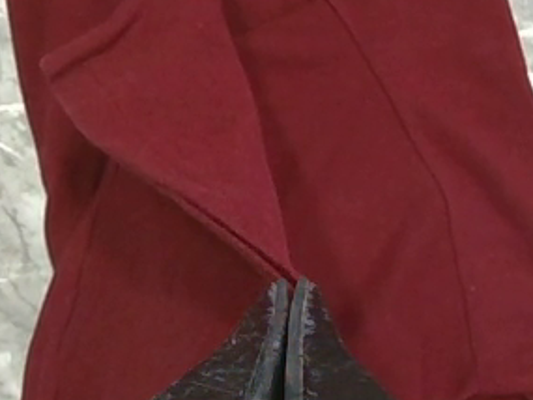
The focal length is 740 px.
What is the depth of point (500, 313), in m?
0.391
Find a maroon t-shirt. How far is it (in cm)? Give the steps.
Position in the image: (275, 85)
Opposite edges: (29, 117), (524, 74)
Span in the image = sqrt((524 - 29)**2 + (117 - 74)**2) = 497 px
Physical span ~ 25.0 cm
Distance = focal length * physical span / span in the image = 740 * 25.0 / 497 = 37.2 cm
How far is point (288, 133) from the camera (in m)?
0.357
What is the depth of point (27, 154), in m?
0.327
